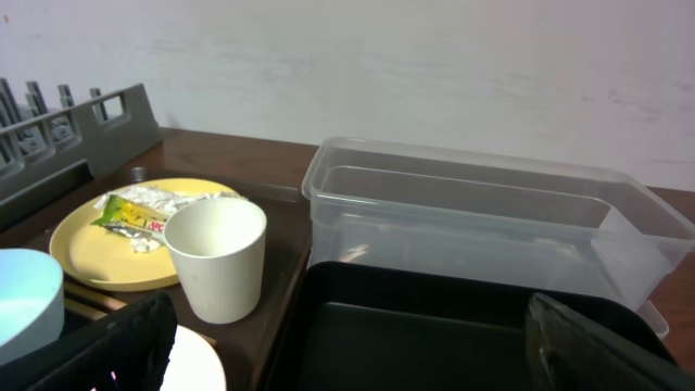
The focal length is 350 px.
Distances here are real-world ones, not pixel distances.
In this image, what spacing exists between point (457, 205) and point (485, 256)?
0.124m

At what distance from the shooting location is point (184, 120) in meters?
0.652

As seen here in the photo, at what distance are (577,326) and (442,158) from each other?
1.063 ft

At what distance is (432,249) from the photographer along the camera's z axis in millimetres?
299

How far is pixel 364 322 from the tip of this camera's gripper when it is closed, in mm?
221

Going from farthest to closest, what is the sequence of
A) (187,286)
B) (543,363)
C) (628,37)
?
(628,37)
(187,286)
(543,363)

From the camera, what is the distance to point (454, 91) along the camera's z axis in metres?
0.553

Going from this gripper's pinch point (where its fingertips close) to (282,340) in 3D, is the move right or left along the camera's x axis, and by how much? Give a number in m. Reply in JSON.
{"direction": "left", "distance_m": 0.044}

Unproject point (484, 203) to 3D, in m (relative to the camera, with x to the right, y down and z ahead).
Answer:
(0.164, 0.011, 0.410)

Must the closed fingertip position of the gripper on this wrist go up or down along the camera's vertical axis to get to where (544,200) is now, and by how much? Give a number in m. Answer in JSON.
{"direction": "up", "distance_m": 0.027}

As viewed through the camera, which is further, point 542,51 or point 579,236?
point 542,51

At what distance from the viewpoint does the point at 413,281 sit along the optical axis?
11.75 inches

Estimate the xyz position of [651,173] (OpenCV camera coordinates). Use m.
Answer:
(0.497, -0.033, 0.566)

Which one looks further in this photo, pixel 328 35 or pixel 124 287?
pixel 328 35

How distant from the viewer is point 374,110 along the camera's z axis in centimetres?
58.8

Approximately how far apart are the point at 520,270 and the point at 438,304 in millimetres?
78

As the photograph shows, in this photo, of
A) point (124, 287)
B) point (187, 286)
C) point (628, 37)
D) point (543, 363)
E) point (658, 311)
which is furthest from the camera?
point (628, 37)

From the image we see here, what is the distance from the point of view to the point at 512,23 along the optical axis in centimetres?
49.6

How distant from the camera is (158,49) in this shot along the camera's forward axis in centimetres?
59.6

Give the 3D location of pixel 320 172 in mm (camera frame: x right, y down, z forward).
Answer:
(-22, -21, 335)

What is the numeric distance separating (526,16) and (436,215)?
0.387 metres

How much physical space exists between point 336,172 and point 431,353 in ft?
0.673

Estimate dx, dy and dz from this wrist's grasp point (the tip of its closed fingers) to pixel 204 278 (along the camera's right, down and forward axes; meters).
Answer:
(-0.099, 0.025, 0.155)

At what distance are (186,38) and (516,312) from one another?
61.2 cm

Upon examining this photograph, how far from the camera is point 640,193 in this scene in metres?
0.344

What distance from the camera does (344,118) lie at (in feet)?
1.980
